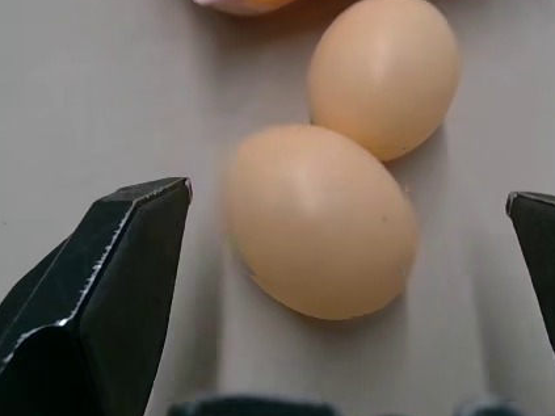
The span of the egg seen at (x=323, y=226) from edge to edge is 3.5 cm.
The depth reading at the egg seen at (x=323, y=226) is 9.9 cm.
